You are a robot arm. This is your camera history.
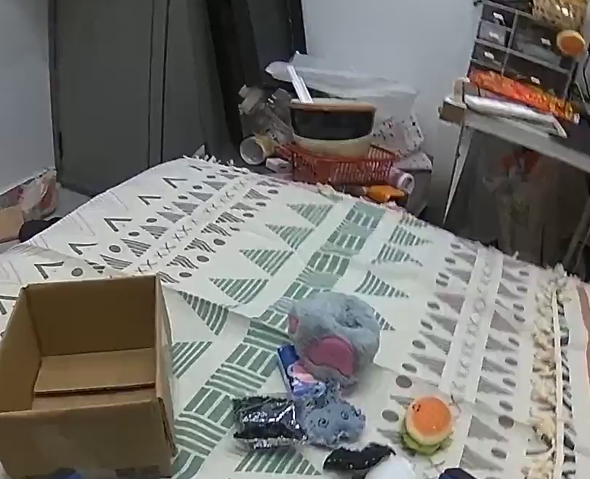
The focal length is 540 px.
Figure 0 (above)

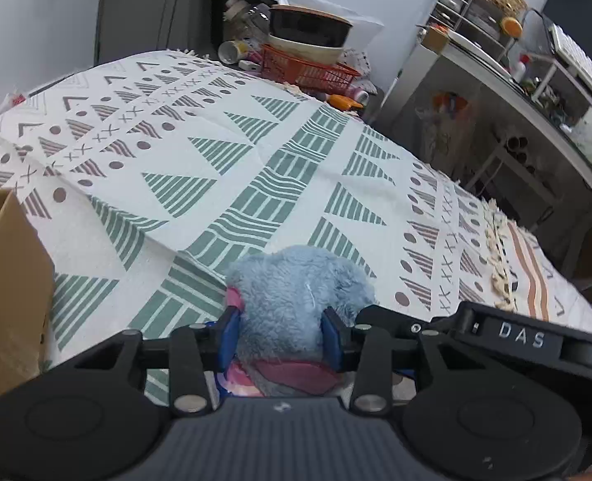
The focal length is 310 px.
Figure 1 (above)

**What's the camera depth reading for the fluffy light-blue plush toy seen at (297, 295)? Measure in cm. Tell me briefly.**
Roughly 14.4 cm from the viewpoint.

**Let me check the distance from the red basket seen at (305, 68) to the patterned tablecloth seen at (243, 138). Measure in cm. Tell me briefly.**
Roughly 24.9 cm.

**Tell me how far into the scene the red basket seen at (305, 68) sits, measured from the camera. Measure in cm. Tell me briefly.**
Somewhere near 50.6 cm.

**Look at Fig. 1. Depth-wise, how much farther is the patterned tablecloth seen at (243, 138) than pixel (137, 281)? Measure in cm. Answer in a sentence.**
That's about 16.0 cm.

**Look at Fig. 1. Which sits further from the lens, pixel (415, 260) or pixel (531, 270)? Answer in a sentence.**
I think pixel (531, 270).

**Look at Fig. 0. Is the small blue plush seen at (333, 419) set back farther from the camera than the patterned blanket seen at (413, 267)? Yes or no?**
No

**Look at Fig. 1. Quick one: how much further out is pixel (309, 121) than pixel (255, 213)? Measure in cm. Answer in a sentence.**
I'd say 16.1 cm.

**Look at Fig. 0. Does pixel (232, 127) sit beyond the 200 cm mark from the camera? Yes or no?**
No

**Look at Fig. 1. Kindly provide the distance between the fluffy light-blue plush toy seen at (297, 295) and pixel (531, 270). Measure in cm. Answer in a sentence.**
The distance is about 46.7 cm.

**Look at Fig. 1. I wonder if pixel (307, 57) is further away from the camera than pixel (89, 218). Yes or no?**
Yes

